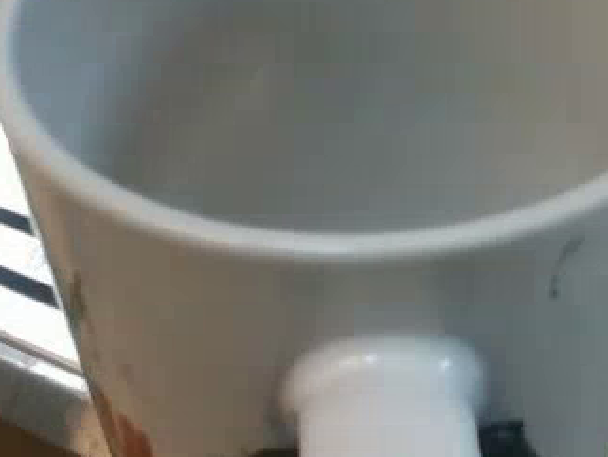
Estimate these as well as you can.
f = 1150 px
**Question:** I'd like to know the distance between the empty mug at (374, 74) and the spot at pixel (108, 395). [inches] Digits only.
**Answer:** 2.7

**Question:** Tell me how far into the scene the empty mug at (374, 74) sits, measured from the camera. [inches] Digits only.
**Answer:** 7.1

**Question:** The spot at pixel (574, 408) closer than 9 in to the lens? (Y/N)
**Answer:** Y

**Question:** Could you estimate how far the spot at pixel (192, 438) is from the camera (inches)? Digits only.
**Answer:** 5.1

